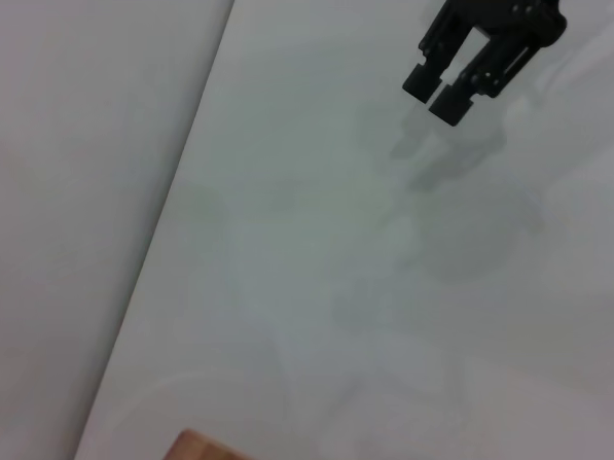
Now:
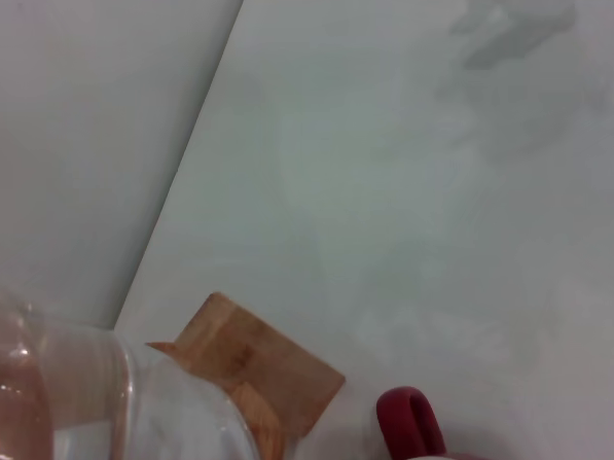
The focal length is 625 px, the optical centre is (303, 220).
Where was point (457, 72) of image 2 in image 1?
[402, 191]
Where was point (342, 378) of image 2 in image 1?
out of view
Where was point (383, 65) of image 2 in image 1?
[334, 184]
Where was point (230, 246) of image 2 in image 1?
[193, 365]
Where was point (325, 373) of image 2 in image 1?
out of view
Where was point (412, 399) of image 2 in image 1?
out of view
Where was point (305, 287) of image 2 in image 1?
[270, 405]
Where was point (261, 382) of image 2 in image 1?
out of view
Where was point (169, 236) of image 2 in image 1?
[129, 356]
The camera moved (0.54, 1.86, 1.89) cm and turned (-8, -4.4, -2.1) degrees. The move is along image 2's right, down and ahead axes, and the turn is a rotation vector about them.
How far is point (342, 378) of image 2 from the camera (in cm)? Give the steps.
Same point in image 1: out of view, so can't triangulate
Depth: about 36.2 cm
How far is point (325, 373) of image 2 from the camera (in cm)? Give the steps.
Same point in image 1: out of view, so can't triangulate
Depth: about 34.0 cm
